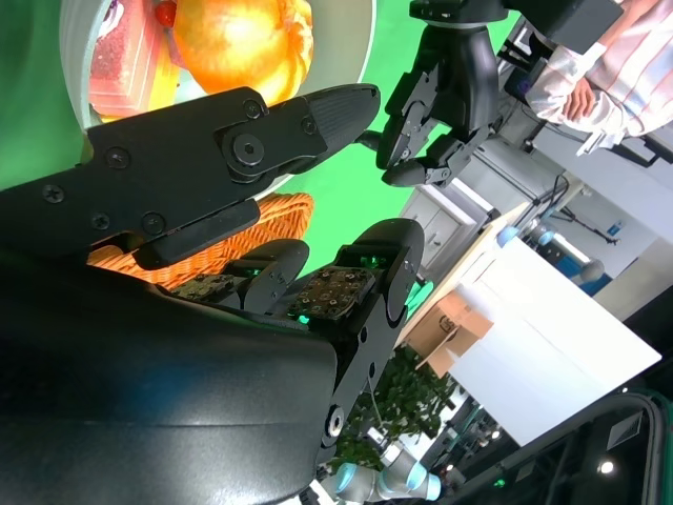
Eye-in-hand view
Input: What depth would a depth sensor at the camera report for point (422, 187)? No need to be exact. Tell me briefly.
Output: The camera is 231 centimeters from point (422, 187).
Input: Along the viewing direction, how far away is the bowl at (363, 32)? No need to be exact. Tell me briefly.
Output: 29 centimeters from the camera.
Input: Is the person at (620, 63) at less than 50 centimeters from the camera? Return a boolean.
Output: False
Input: How far off is the cake at (127, 43) from whoever took this picture? No need to be exact. Tell me briefly.
Output: Maybe 21 centimeters.
Input: What's the additional depth of point (550, 365) compared with point (84, 24)? No need to be exact. Tell me briefly.
Output: by 229 centimeters
Input: How far is point (179, 58) from me, looking through this camera? No need to be exact. Tell me briefly.
Output: 26 centimeters from the camera.
Input: Which is the closer of the two, point (349, 197) or point (568, 141)? Tell me briefly.
Output: Point (349, 197).
